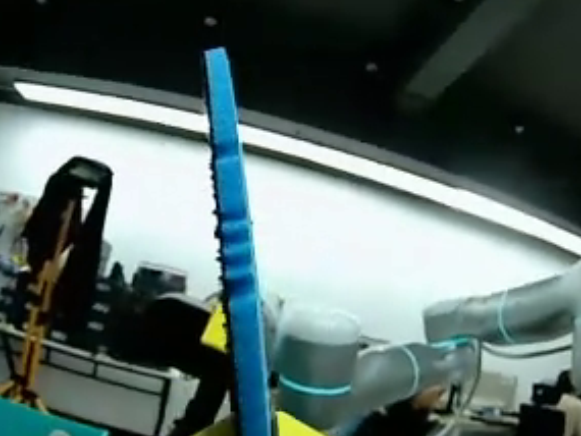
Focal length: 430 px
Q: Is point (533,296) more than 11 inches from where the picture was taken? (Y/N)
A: Y
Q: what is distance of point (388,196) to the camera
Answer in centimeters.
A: approximately 367.9 centimeters
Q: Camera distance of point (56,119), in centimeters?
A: approximately 322.1 centimeters
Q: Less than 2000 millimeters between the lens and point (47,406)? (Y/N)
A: N
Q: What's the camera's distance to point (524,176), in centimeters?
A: approximately 368.9 centimeters
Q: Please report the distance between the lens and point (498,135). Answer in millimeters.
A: approximately 3681 millimeters
